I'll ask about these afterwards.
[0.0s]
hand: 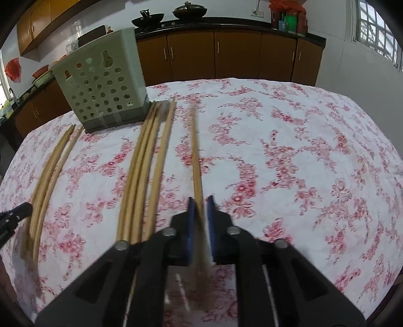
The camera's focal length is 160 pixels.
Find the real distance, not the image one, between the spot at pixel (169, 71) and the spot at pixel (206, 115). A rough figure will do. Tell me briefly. Best guess: 49 inches.
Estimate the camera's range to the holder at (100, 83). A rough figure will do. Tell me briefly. Roughly 6 inches from the viewpoint.
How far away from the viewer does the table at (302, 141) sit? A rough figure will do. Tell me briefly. Close to 7 inches.
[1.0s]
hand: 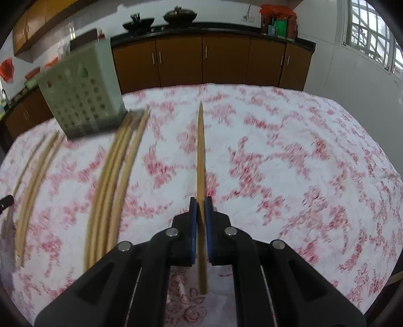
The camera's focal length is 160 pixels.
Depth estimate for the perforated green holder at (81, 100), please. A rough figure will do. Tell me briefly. Around 7 inches.
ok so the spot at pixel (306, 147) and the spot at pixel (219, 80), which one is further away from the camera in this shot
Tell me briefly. The spot at pixel (219, 80) is the more distant one.
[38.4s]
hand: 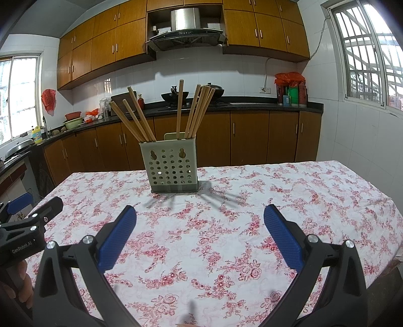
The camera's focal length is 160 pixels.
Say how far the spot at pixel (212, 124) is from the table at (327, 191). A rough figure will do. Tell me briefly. Best guess: 51 inches.
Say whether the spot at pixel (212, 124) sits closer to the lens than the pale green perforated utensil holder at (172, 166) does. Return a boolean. False
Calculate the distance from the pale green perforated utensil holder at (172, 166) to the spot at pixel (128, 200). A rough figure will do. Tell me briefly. About 6 inches apart.
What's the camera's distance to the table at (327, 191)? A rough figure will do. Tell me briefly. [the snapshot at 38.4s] That's 13 inches.
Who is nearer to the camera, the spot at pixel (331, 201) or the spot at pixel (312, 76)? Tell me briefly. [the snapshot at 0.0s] The spot at pixel (331, 201) is closer.
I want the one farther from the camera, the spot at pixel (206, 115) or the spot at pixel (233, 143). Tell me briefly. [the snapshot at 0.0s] My answer is the spot at pixel (206, 115).
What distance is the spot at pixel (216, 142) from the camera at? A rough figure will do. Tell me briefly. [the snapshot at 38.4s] Around 62 inches.
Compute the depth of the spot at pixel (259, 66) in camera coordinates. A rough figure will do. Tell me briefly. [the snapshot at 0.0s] Depth: 46 inches.
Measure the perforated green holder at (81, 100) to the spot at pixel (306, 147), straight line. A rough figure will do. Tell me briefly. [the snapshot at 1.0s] The distance is about 14 inches.
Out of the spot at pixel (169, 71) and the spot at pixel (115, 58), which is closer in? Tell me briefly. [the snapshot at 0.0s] The spot at pixel (115, 58) is the nearer one.
